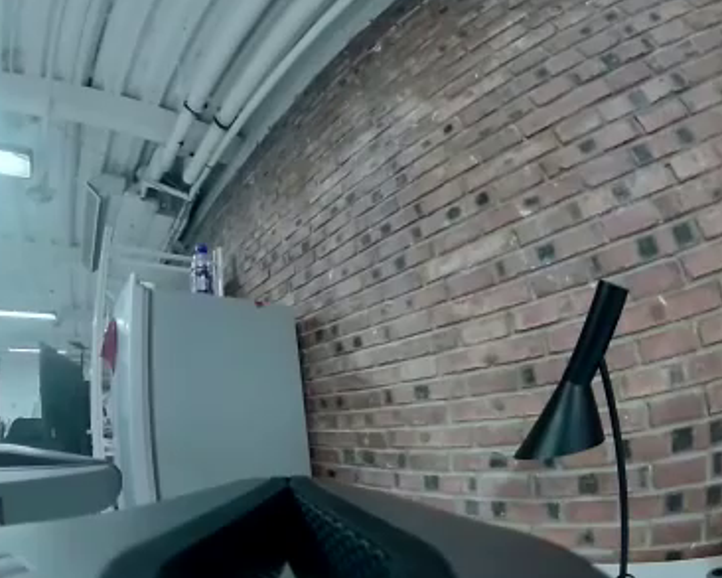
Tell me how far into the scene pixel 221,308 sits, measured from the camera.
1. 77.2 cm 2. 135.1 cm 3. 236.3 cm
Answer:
1
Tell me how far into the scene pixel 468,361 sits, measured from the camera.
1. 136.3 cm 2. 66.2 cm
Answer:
2
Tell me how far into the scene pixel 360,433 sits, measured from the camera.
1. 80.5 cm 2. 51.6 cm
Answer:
1
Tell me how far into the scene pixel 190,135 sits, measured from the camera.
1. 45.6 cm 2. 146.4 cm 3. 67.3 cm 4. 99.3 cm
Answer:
2
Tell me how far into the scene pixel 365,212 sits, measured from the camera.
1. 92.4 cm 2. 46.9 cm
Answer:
1
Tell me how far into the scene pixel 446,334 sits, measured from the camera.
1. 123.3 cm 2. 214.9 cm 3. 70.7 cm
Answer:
3
